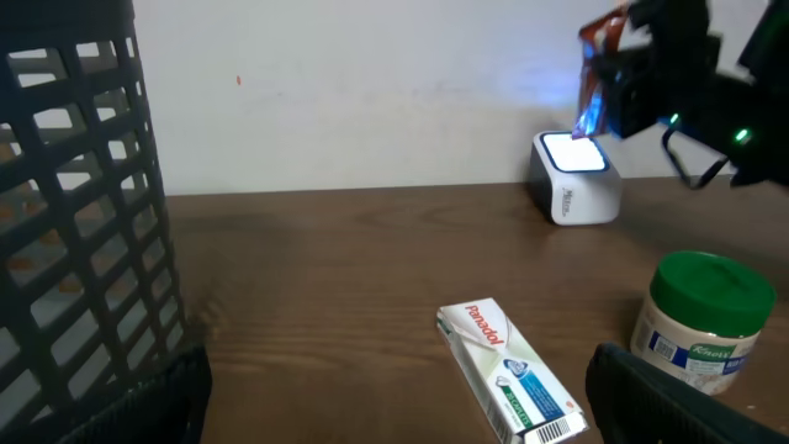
am i left of the jar Yes
How far must the jaws travel forward to reach the level of the jar? Answer in a sentence. Counting only the direction the gripper points, the jar is ahead of the jaw tips by 138 mm.
pointing at the box seen at <533, 411>: required horizontal and vertical move
Answer in a sentence. Relative to where the gripper currently aims, the box seen at <533, 411> lies 86 mm right and 144 mm down.
What's the approach distance from the fingertips to the box seen at <533, 411>? Answer in a sentence. Along the tool axis, the box seen at <533, 411> sits beyond the tool tip by 102 mm.
